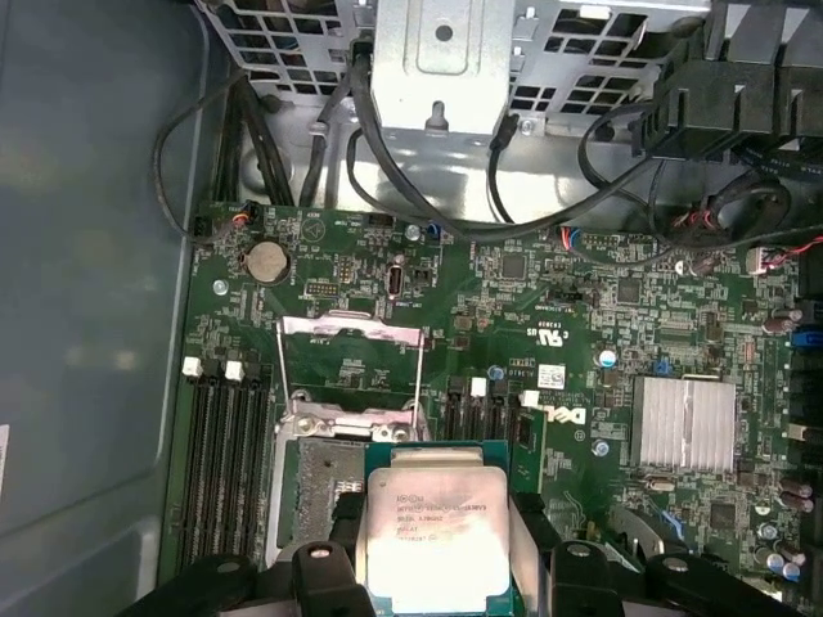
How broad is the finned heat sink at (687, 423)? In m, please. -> 0.05 m
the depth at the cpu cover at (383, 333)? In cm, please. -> 25 cm
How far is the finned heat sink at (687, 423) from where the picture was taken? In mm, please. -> 239 mm
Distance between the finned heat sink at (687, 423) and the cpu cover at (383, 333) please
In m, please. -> 0.15 m
